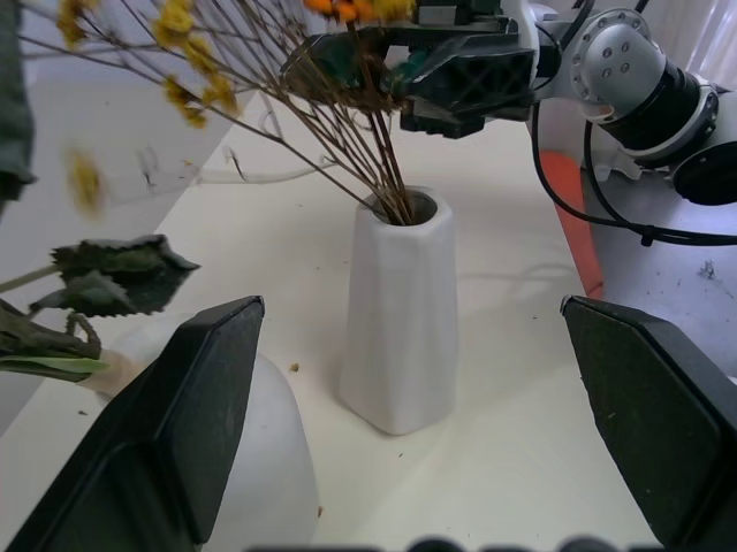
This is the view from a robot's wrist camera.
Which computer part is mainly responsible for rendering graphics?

The GPU

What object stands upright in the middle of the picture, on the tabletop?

A vase

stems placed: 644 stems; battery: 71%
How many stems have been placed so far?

644 stems have been placed so far.

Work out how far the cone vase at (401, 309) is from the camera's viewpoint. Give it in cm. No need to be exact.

22 cm.

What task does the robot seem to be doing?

It seems to be arranging dried flowers in vases.

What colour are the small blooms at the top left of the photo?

Yellow

